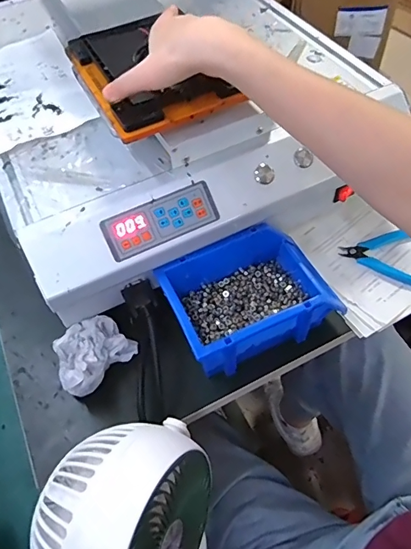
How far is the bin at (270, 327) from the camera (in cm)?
48.8
